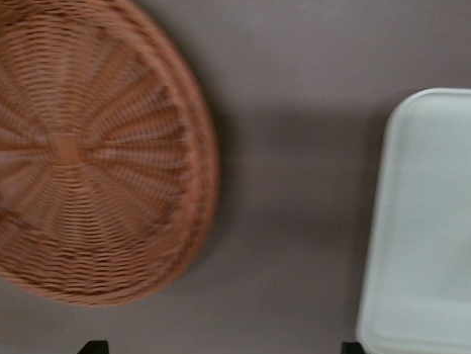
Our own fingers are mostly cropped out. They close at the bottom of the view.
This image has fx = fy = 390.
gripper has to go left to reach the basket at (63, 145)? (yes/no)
yes
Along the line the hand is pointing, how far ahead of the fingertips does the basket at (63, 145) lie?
I'd say 222 millimeters.
